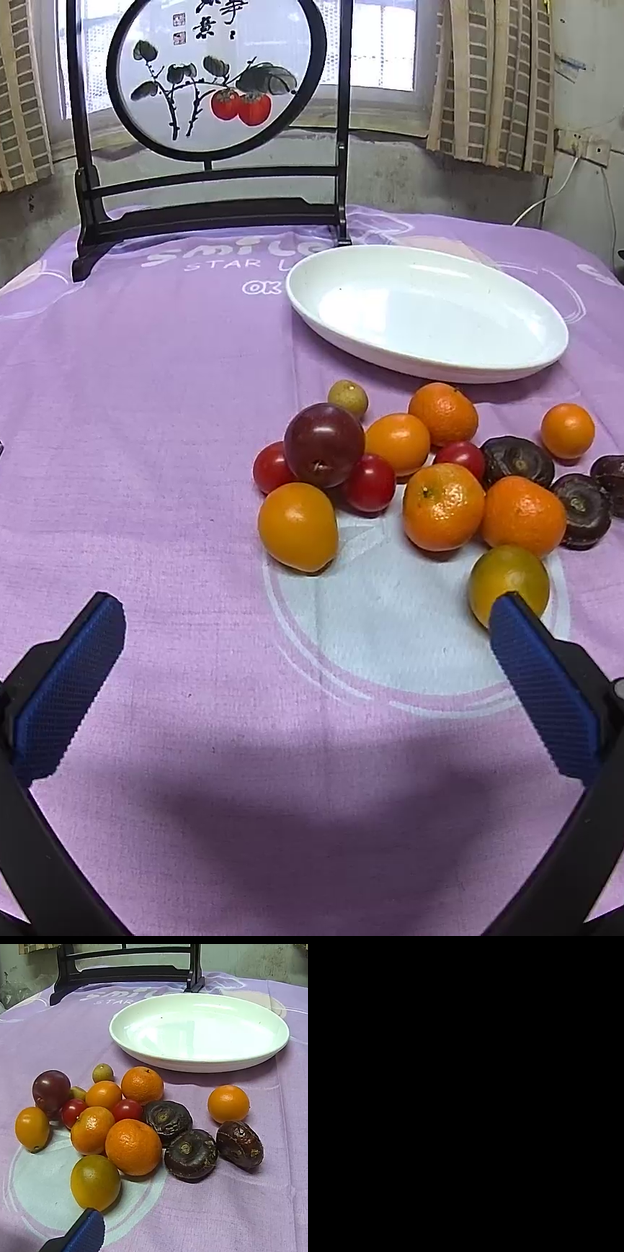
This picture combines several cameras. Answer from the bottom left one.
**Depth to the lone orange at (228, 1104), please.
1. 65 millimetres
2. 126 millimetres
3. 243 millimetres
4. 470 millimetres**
3. 243 millimetres

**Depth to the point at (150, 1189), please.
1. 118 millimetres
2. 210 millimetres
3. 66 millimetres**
2. 210 millimetres

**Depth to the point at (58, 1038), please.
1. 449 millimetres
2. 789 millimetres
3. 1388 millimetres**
1. 449 millimetres

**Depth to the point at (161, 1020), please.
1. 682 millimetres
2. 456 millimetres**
2. 456 millimetres

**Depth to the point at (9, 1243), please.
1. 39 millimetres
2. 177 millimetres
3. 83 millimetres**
2. 177 millimetres

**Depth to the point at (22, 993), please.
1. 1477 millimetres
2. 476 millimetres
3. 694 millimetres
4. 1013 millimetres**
1. 1477 millimetres

